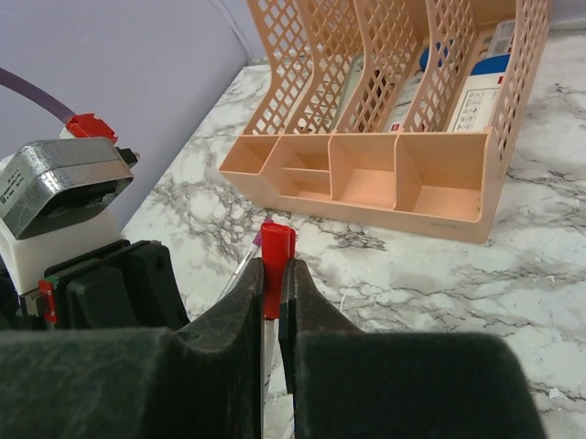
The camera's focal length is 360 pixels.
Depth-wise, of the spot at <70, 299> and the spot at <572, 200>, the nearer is the spot at <70, 299>.
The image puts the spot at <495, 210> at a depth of 13.9 inches.
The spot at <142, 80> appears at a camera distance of 28.5 inches.
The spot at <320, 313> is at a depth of 3.5 inches.
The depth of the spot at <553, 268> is 11.9 inches.
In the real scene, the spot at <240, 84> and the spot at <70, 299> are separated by 28.9 inches, point to point.
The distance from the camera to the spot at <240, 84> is 31.7 inches.
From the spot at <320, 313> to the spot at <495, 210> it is 13.0 inches.
